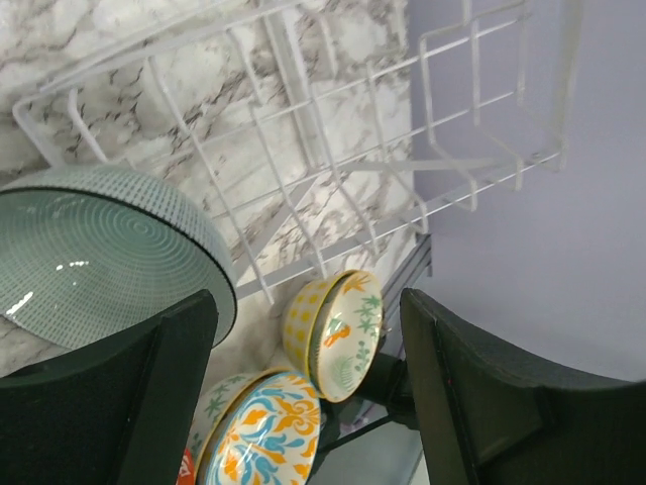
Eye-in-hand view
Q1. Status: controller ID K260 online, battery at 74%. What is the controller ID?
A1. K260

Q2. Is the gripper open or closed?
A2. The gripper is open.

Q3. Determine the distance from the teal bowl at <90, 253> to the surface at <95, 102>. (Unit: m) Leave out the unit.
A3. 0.079

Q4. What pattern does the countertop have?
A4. Marble-like veining

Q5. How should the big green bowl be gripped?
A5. Gently, by its rim

